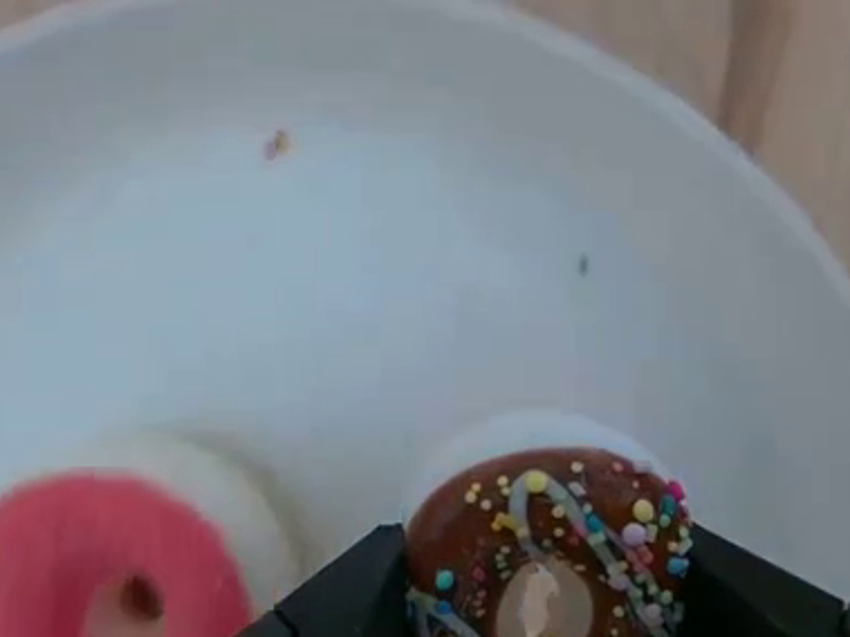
With depth held fixed, what translation aligns the gripper with the white plate located at (812, 384) (meters)? Tell me briefly.
Answer: The offset is 0.044 meters right and 0.021 meters up.
left or right to line up w/ the red donut located at (95, 588)? Tell me briefly.
Answer: Looks like left.
How far should I advance the hand so its fingertips are level with the white plate located at (812, 384) (meters)? Tell me briefly.
Answer: 0.010 meters more.
